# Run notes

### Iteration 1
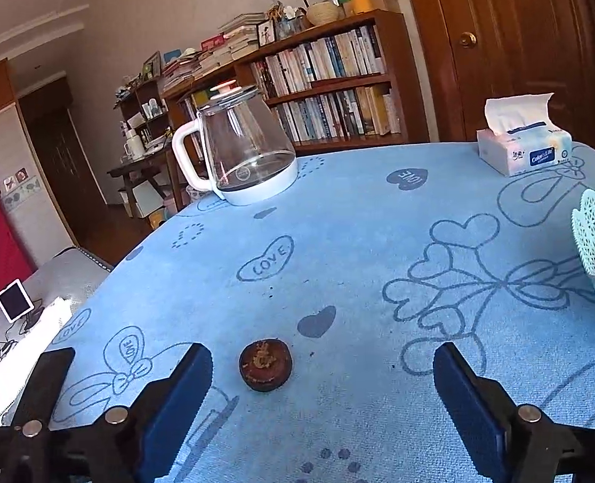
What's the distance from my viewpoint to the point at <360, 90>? Approx. 4.1 ft
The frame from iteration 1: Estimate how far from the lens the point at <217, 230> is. Approx. 1.6 ft
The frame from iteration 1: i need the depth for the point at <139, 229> Approx. 10.2 ft

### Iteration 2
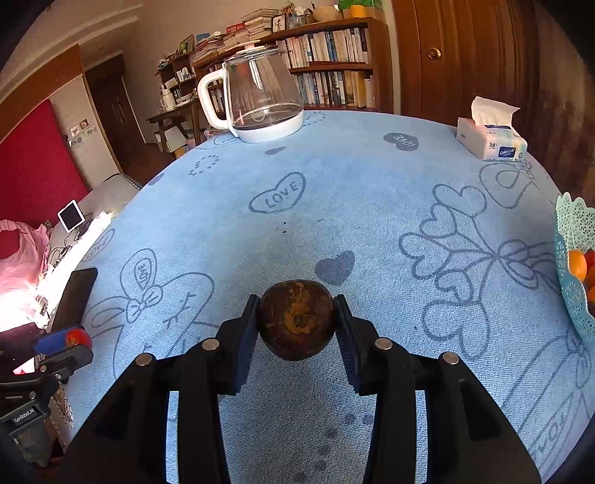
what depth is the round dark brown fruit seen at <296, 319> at Approx. 0.3 ft
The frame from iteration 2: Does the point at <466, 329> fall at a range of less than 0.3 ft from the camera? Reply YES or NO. NO
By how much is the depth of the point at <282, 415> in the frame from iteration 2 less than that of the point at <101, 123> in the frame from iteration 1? 11.2 ft
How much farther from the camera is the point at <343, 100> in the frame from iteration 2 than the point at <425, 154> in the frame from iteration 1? 2.0 ft
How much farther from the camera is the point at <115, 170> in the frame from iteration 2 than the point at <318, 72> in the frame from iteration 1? 4.3 ft
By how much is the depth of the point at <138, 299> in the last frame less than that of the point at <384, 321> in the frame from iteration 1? 0.2 ft
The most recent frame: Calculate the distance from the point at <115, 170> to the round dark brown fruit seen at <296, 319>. Approx. 13.0 ft
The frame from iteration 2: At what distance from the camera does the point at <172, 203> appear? Approx. 1.0 ft
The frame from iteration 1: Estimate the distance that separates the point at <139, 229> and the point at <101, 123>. Approx. 5.8 ft
